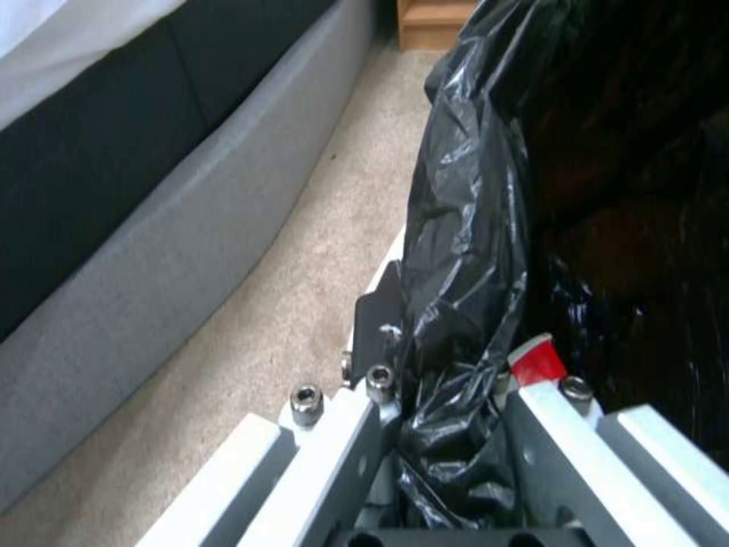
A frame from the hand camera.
Need depth of pixel (202, 143) from the camera. In cm, please.

52 centimeters.

Check which of pixel (89, 195) and pixel (320, 93) is farther from the camera.

Pixel (320, 93).

Range to pixel (279, 102)? In cm, please.

61 centimeters.

How long would a straight line from pixel (89, 195) to pixel (55, 205) be? In cm, please.

3 centimeters.

If I'm looking through this camera, how far away is pixel (251, 111)? In cm, please.

57 centimeters.

